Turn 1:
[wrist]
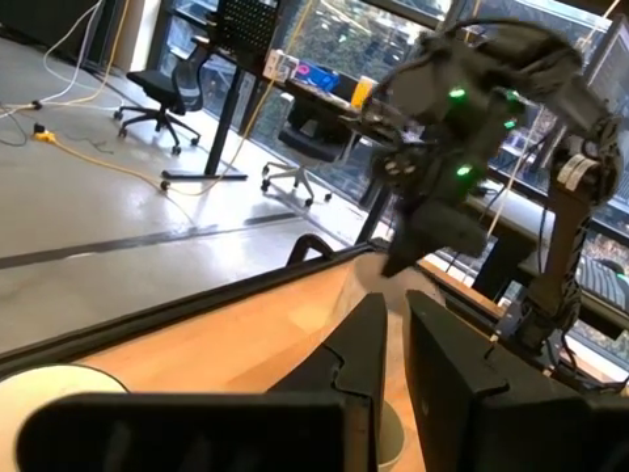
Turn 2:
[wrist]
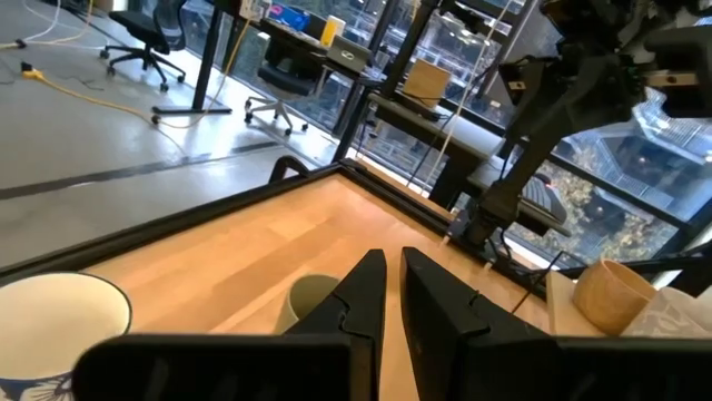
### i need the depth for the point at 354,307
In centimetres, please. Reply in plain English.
Maybe 6.8 centimeters.

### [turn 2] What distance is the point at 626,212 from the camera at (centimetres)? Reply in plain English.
About 308.1 centimeters.

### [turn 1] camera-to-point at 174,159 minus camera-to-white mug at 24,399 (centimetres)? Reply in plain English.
304.5 centimeters behind.

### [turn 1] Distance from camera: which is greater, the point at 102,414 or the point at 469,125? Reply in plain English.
The point at 469,125, it's more distant.

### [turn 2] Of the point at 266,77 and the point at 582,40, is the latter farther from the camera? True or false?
False.

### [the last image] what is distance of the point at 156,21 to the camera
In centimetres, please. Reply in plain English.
The camera is 271.2 centimeters from the point at 156,21.

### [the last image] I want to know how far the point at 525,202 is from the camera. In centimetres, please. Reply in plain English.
I'd say 115.3 centimeters.

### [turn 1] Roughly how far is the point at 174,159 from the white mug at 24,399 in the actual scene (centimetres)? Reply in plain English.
Straight line: 323.8 centimeters.

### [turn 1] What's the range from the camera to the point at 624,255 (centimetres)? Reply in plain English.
The point at 624,255 sits about 284.7 centimeters away.

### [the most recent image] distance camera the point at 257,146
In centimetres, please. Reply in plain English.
Looks like 293.4 centimeters.

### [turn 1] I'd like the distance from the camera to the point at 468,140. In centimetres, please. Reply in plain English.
The depth is 37.8 centimeters.

